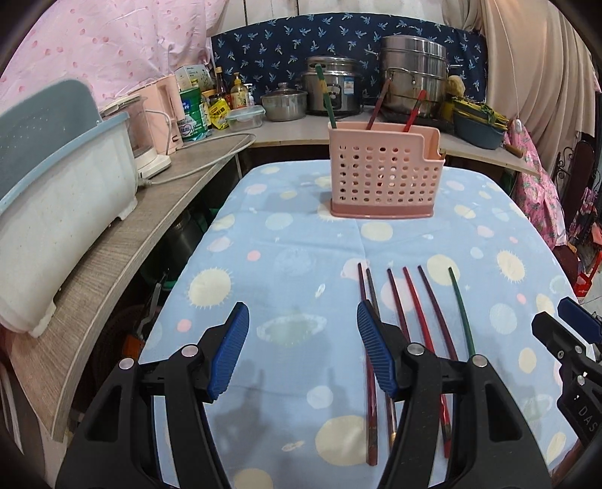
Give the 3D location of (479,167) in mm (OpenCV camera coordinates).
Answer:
(634, -272, 616)

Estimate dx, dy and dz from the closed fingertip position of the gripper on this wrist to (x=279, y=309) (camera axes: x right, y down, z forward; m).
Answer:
(-0.025, 0.040, 0.128)

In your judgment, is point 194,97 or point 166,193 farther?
point 194,97

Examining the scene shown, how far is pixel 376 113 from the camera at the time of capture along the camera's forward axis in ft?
1.025

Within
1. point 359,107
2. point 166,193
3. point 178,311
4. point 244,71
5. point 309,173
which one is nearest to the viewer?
point 178,311

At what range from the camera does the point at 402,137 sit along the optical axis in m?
0.274

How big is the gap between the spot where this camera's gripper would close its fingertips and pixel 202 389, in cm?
7.9

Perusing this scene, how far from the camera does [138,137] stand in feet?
1.628

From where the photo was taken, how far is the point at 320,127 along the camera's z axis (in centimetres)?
70.1

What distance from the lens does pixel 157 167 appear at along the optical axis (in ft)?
1.490

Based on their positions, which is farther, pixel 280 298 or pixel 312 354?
pixel 280 298

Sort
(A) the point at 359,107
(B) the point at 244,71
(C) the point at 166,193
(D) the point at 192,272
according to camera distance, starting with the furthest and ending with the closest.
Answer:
(B) the point at 244,71
(A) the point at 359,107
(C) the point at 166,193
(D) the point at 192,272

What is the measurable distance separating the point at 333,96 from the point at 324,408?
92.8 cm

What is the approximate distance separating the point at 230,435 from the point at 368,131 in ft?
1.262

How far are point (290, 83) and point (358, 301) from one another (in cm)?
117.2

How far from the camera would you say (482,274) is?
0.255 m

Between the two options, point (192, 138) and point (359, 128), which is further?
point (192, 138)

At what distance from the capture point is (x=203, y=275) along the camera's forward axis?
0.307m

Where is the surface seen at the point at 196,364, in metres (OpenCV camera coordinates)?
(-0.038, 0.043, 0.069)

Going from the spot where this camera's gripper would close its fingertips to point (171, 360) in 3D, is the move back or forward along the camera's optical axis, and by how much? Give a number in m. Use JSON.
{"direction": "back", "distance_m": 0.064}

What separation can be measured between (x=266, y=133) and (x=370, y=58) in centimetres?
71.0

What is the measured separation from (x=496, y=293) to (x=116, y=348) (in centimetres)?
78.5

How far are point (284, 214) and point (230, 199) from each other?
0.138m

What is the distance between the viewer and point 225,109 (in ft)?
2.780

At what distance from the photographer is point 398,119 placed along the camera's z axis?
0.702 m

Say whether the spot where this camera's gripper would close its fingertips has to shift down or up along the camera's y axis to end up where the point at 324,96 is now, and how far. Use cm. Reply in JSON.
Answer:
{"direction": "up", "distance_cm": 22.2}

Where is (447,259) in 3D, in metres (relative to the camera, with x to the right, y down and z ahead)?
(0.209, 0.022, 0.284)
